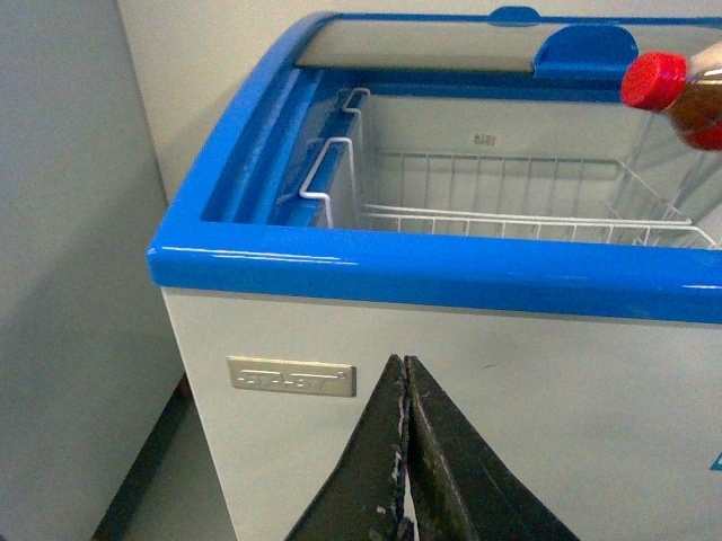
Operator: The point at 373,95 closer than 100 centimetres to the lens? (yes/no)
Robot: Yes
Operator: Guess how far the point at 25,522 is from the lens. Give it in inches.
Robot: 22.6
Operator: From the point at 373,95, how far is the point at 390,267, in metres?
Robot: 0.527
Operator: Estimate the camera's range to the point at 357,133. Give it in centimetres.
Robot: 50.4
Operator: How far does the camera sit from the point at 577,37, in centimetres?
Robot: 34.9
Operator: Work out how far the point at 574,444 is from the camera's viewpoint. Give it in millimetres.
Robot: 259
